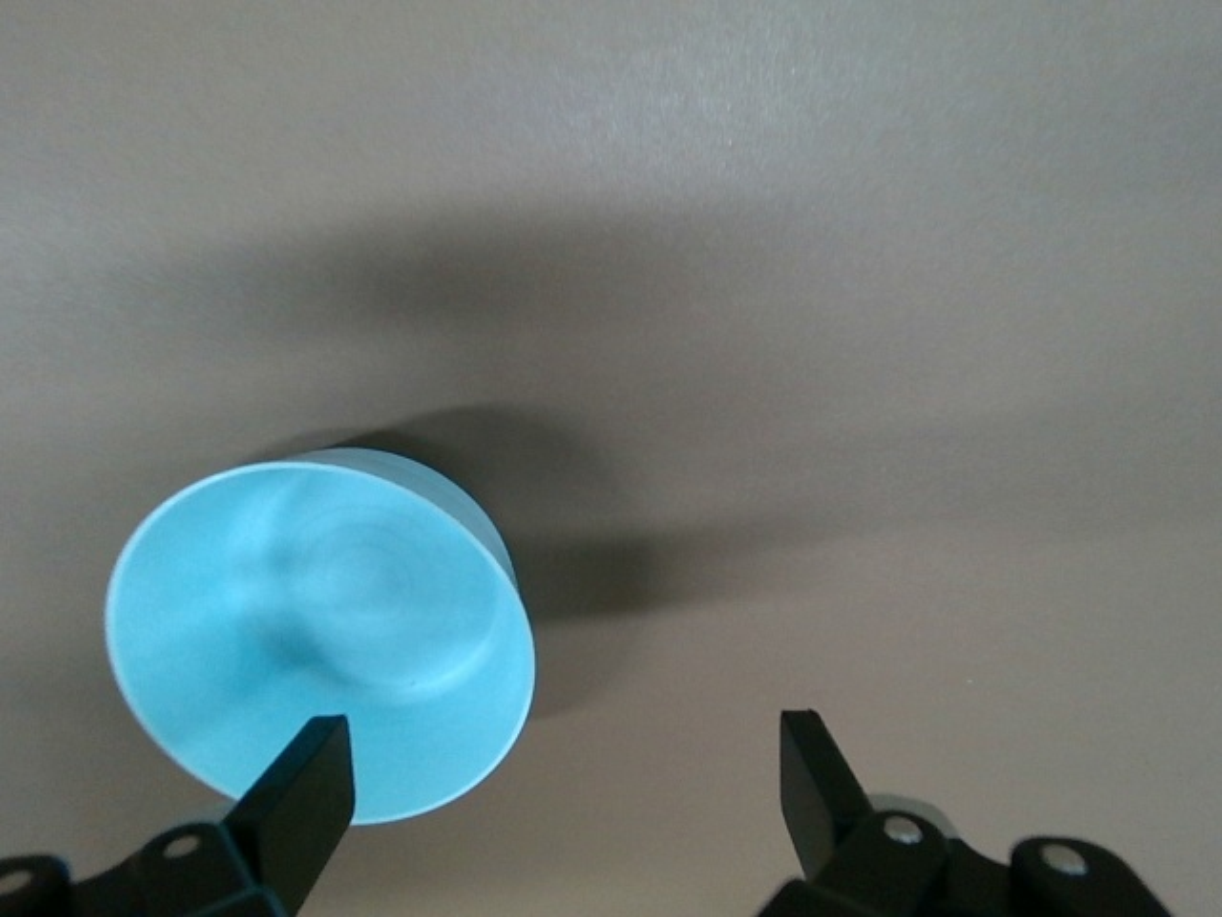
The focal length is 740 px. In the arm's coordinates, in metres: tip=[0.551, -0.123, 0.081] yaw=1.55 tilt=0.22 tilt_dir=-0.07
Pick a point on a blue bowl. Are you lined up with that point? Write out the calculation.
Blue bowl: pixel (333, 581)
Spot straight below the gripper: (583, 550)
Gap right in the picture ≈ -0.087 m
Gap up in the picture ≈ -0.012 m
Picture right, in the arm's axes = (cos(yaw), sin(yaw)) = (cos(1.55), sin(1.55)) = (0.021, 1.000)
Picture up, in the arm's axes = (-sin(yaw), cos(yaw)) = (-1.000, 0.021)
Move = gap right × picture right + gap up × picture up = -0.087 × (0.021, 1.000) + (-0.012) × (-1.000, 0.021) = (0.010, -0.087) m
New position = tip + move = (0.551, -0.123) + (0.010, -0.087) = (0.561, -0.210) m
Distance to move = √(0.010² + (-0.087)²) = 0.088 m
Lined up (within 0.02 m)? 0.088 ≥ 0.02, so no
